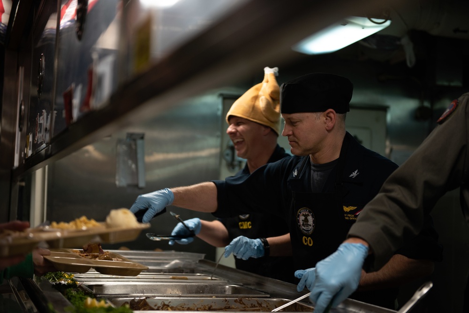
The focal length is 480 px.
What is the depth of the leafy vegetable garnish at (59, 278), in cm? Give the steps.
Endpoints: (45, 277), (75, 279)
True size ≈ 12.6 cm
Size in pixels = √((75 - 45)² + (279 - 277)²) = 30 px
Depth = focal length × true size / size in pixels = 480 × 12.6 / 30 = 201.6 cm
